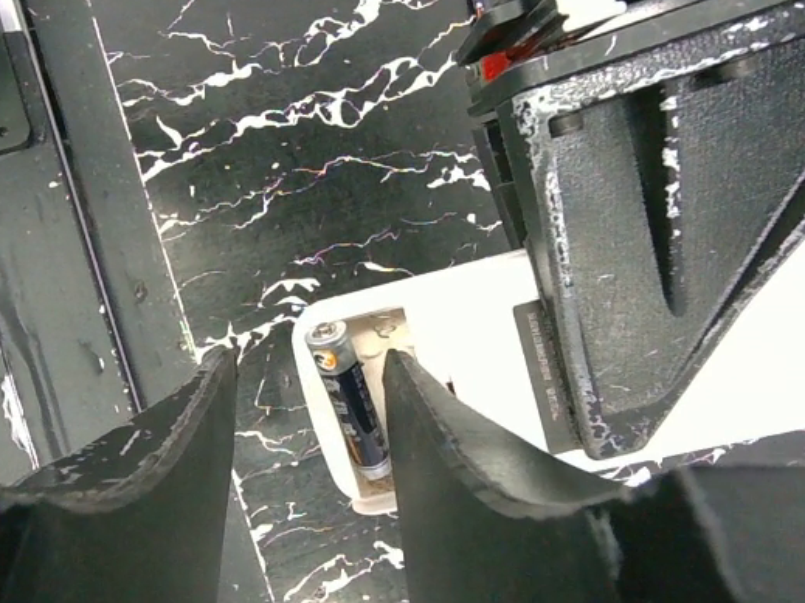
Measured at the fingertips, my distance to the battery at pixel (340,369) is 1.3 cm.
